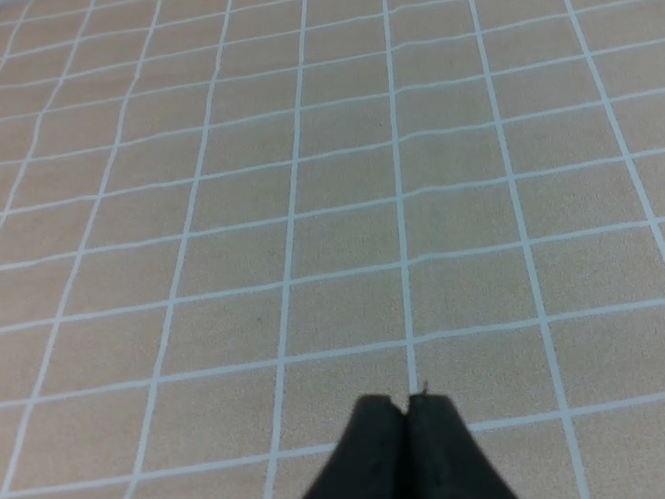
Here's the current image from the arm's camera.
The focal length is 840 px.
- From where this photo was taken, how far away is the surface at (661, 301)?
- 28.4 centimetres
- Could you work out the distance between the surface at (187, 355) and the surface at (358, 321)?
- 6.6 centimetres
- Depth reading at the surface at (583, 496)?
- 24.2 centimetres
